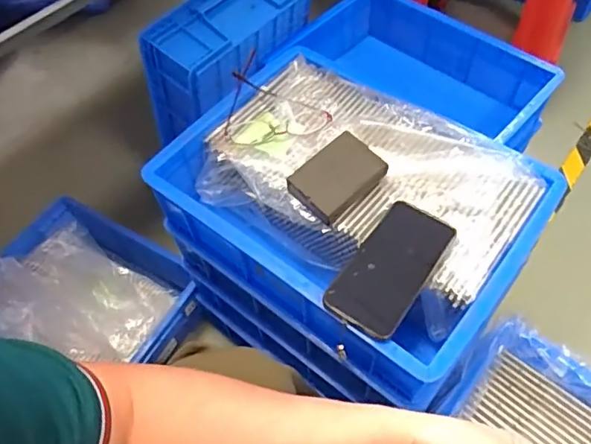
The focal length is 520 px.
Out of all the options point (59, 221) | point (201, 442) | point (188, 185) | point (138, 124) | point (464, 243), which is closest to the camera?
point (201, 442)

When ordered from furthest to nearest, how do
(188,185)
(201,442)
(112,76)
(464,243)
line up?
(112,76)
(188,185)
(464,243)
(201,442)

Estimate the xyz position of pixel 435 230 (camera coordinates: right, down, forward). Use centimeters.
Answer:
(15.3, 0.9, 56.4)

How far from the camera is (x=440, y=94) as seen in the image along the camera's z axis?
1022 millimetres

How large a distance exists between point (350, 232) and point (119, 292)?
446mm

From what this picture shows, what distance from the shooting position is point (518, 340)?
27.56 inches

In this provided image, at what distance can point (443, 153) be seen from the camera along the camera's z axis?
619 mm

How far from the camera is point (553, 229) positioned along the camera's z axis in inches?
41.26

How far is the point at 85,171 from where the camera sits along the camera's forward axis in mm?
1217

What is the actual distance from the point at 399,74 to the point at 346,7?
16.3 centimetres

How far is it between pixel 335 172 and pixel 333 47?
49.0cm

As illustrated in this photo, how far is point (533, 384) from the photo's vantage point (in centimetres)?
68.8

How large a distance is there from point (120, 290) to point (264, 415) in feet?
1.83

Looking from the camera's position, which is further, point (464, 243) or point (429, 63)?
point (429, 63)

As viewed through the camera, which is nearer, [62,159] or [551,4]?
[551,4]

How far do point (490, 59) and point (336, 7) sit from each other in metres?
0.30

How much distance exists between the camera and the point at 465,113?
1.01 m

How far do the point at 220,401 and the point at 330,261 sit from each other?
0.30m

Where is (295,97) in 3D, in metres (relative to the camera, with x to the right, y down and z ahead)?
(0.000, -0.164, 0.681)

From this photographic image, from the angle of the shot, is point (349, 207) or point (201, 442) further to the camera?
point (349, 207)

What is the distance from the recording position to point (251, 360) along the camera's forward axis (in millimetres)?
470

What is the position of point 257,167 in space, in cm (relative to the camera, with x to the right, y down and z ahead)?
(-4.6, -6.6, 62.6)

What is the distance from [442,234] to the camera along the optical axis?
561mm
